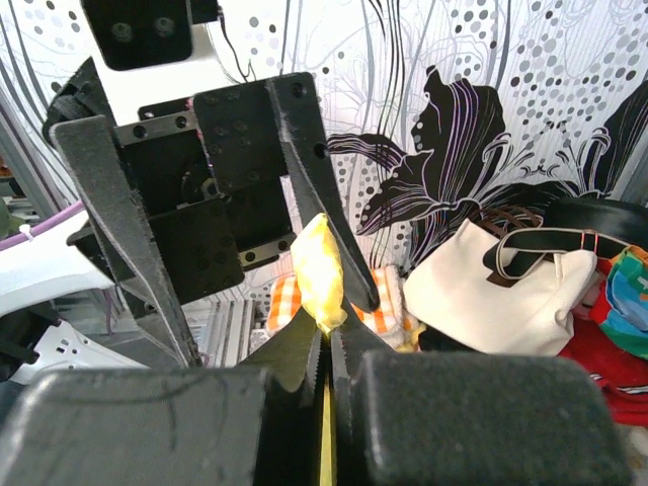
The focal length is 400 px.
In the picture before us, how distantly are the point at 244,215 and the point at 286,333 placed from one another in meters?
0.106

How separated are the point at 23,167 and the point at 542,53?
2.652 ft

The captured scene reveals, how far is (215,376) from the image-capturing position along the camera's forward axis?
0.033m

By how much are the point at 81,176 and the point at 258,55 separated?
0.484m

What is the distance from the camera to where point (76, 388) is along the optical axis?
0.104 ft

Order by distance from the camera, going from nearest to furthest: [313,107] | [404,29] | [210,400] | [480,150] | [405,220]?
[210,400]
[313,107]
[404,29]
[480,150]
[405,220]

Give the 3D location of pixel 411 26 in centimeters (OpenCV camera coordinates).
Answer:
(11.8, -30.4, 53.5)

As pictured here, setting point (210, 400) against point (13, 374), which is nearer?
point (210, 400)

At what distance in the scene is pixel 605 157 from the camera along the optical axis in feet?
2.286

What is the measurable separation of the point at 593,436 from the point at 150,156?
0.569ft

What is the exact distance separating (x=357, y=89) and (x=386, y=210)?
0.239 meters

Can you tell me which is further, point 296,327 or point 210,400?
point 296,327

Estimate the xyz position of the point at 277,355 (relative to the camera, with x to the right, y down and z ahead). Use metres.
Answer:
(-0.010, 0.023, 0.084)

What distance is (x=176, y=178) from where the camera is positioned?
174 mm

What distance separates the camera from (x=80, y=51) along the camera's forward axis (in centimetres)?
52.8

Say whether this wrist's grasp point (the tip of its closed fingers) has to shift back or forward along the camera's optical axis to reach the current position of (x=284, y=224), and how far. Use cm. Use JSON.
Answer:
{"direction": "forward", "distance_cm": 5.4}

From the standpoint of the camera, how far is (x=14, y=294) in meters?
0.361

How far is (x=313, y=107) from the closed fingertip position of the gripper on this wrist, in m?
0.077

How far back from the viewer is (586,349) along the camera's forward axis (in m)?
0.576

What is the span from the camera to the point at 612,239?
23.25 inches

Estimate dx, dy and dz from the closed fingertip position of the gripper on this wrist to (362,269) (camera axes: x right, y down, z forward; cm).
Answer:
(1.6, -1.0, 1.4)

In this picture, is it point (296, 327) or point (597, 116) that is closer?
point (296, 327)

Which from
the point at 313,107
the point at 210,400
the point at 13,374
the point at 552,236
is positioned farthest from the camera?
the point at 552,236

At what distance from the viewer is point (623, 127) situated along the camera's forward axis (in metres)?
0.658

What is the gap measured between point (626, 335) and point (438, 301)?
0.910ft

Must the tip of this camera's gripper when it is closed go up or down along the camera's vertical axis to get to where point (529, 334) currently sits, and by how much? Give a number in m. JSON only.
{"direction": "down", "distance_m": 0.106}

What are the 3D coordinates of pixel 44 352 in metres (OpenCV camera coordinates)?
(-0.303, 0.112, 0.418)
